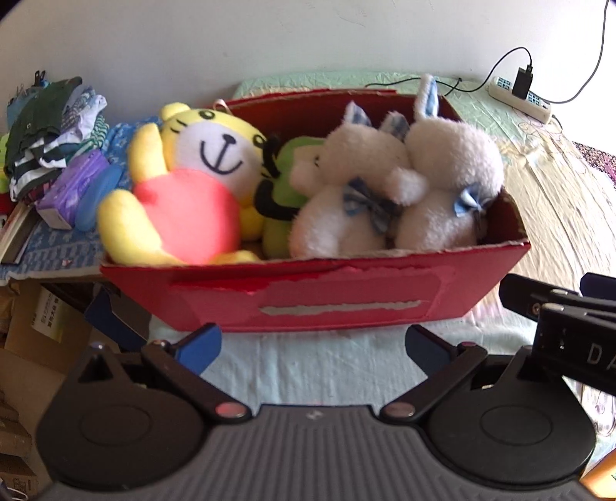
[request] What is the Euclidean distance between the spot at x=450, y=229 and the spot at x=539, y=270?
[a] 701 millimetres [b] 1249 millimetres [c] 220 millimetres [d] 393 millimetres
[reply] [c] 220 millimetres
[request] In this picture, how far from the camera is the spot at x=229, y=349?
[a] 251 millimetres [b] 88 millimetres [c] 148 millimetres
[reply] [a] 251 millimetres
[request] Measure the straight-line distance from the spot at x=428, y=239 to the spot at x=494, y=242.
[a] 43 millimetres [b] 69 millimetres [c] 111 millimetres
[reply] [b] 69 millimetres
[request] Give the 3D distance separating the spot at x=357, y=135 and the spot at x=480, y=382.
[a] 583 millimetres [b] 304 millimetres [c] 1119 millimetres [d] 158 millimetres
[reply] [d] 158 millimetres
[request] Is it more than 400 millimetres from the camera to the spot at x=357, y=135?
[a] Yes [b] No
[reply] [b] No
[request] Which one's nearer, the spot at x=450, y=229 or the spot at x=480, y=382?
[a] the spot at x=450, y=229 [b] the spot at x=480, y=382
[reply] [b] the spot at x=480, y=382
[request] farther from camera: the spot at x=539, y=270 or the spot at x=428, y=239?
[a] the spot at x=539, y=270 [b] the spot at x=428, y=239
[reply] [a] the spot at x=539, y=270
